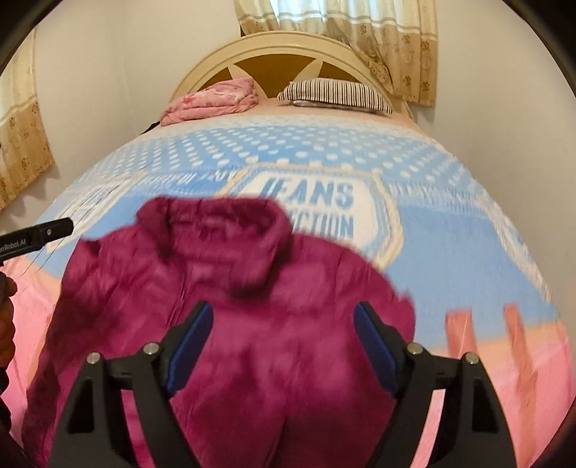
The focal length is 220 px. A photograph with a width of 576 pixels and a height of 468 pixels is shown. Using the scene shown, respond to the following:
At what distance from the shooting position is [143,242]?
251 millimetres

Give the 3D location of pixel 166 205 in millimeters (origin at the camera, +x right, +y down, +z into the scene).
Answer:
(-165, -58, 284)

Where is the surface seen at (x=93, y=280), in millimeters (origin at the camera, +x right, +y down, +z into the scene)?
(-229, 42, 195)

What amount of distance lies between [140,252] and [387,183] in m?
0.44

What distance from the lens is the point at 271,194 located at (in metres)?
0.36

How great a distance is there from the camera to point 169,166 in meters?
0.51

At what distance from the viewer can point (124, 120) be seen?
4.674 feet

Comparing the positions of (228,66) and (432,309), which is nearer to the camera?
(432,309)

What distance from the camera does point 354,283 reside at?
20.8 cm

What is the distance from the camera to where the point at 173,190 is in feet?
1.30

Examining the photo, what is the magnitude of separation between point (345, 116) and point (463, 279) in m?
0.88

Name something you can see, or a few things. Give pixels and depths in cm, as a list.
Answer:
- jacket (234, 288): 19.2 cm

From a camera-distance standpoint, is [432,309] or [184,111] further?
[184,111]

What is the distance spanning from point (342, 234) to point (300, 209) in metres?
0.08

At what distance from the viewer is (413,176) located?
42.2cm

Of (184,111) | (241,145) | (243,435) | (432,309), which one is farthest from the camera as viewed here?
(184,111)

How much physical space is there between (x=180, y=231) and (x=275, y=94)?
53.98 inches

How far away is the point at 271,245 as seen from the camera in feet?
0.64
